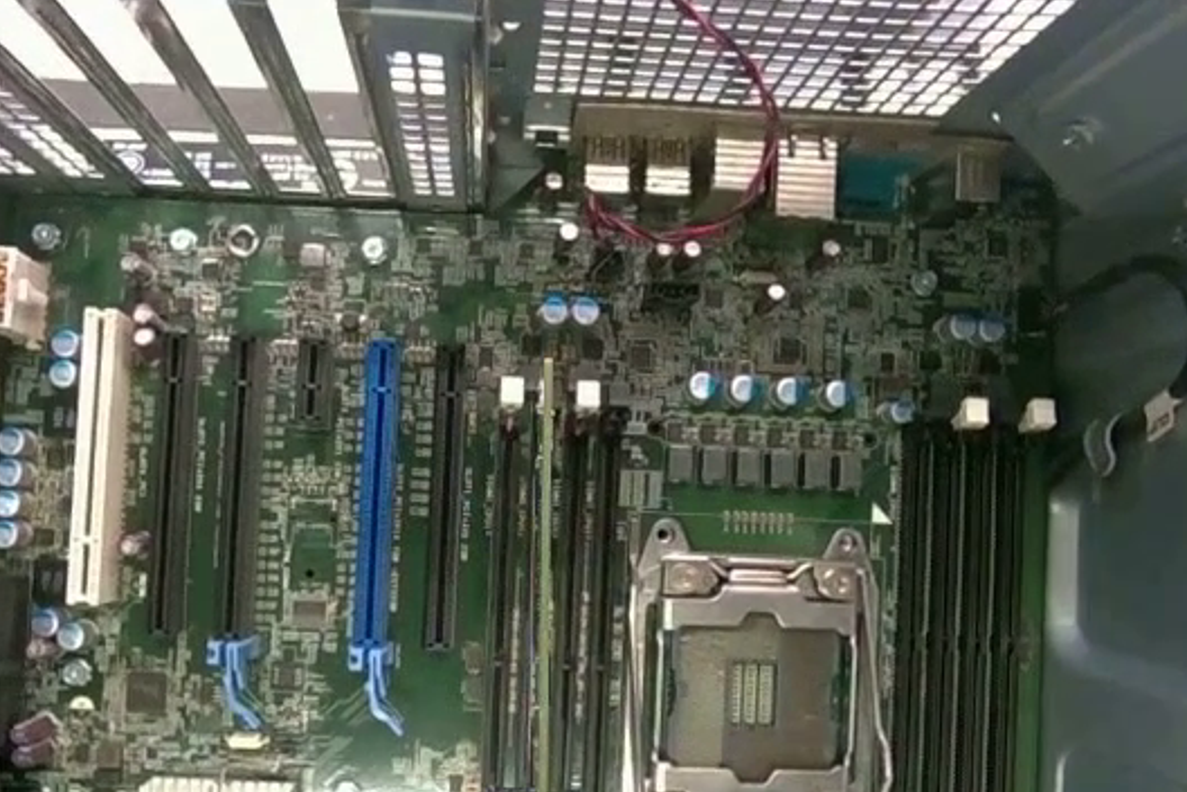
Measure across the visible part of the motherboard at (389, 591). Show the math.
Physical size ≈ 30.6 cm
Opposite edges: (33, 599), (1040, 578)
Apparent size = √((1040 - 33)² + (599 - 578)²) = 1007 px
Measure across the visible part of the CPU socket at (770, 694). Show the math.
Physical size ≈ 7.8 cm
Opposite edges: (626, 690), (878, 697)
Apparent size = √((878 - 626)² + (697 - 690)²) = 252 px
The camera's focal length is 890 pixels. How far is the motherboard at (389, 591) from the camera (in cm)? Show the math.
Distance = focal length · physical size / apparent size = 890 · 30.6 / 1007 = 27.0 cm
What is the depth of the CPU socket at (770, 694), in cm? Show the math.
Distance = focal length · physical size / apparent size = 890 · 7.8 / 252 = 27.5 cm
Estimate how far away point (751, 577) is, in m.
0.27
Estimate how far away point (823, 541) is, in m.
0.27
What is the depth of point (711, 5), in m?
0.19
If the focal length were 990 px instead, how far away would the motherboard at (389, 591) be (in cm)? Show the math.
Distance = focal length · physical size / apparent size = 990 · 30.6 / 1007 = 30.1 cm
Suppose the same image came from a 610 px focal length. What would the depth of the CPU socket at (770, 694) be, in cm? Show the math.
Distance = focal length · physical size / apparent size = 610 · 7.8 / 252 = 18.9 cm
